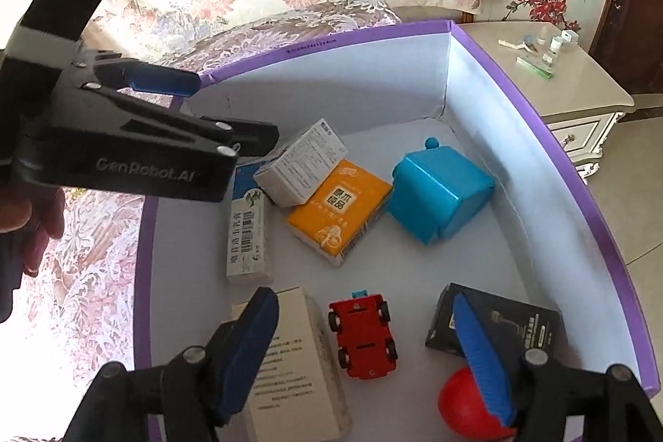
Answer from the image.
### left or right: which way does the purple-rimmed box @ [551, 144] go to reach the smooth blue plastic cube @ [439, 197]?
Left.

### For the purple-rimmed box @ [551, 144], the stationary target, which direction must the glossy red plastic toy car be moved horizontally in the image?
Right.

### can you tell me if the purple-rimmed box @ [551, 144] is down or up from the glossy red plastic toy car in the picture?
Up.

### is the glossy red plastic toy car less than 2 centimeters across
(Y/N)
N.

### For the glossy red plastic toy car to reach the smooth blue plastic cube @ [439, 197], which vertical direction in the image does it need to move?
Up.

